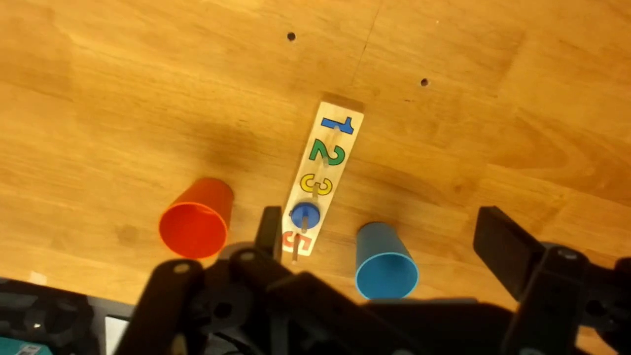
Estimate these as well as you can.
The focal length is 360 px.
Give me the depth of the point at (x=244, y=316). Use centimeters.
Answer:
11.2 cm
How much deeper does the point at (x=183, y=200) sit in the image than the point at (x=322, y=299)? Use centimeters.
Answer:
31.2 cm
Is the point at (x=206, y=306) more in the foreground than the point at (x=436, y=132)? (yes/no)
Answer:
Yes
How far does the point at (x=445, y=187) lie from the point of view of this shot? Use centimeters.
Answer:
47.6 cm
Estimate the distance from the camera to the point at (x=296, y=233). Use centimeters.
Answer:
49.5 cm
